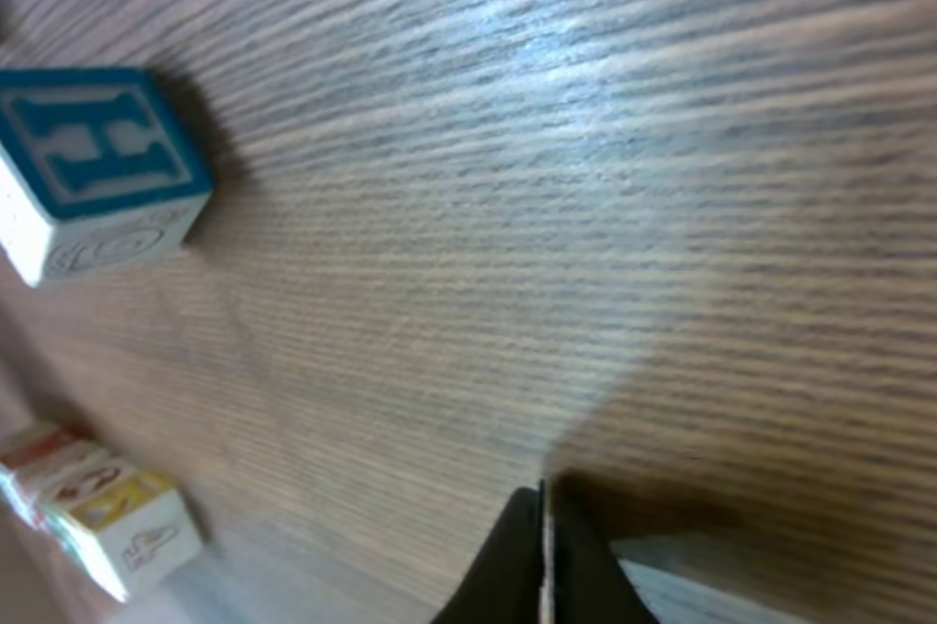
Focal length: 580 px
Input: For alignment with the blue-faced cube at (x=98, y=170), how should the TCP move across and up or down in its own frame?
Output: 83 millimetres left and 50 millimetres up
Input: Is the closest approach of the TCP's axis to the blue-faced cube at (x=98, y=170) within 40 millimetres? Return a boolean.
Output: false
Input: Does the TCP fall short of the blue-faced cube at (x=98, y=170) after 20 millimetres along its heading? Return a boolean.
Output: true
